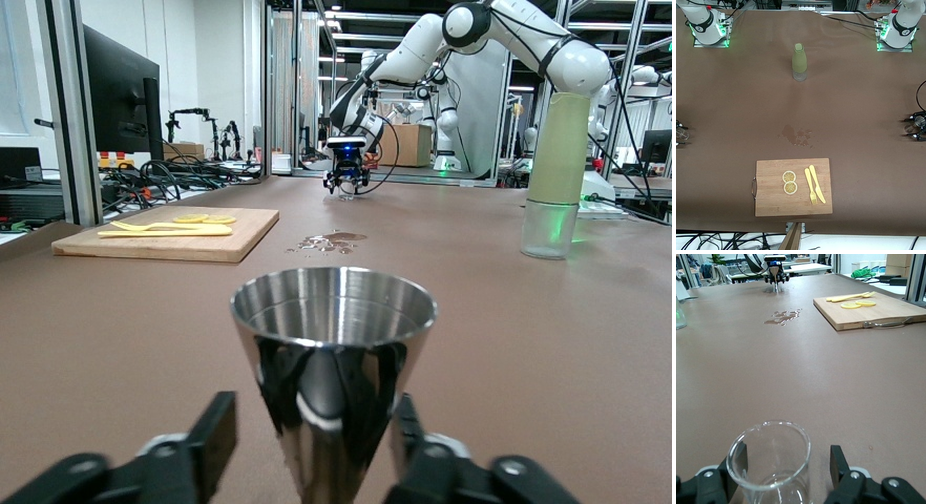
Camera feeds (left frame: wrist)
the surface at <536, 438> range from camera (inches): 9
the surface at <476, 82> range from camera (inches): 115
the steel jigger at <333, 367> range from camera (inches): 3
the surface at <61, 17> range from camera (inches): 22
